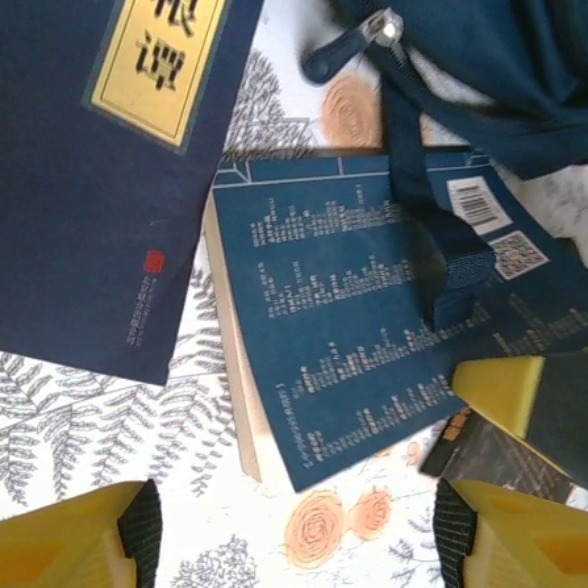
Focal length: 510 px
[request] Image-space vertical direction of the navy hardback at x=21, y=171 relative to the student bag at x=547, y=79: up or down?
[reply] down
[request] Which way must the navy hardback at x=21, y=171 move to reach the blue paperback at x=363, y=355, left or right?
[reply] right
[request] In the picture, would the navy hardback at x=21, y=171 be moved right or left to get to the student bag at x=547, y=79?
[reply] right
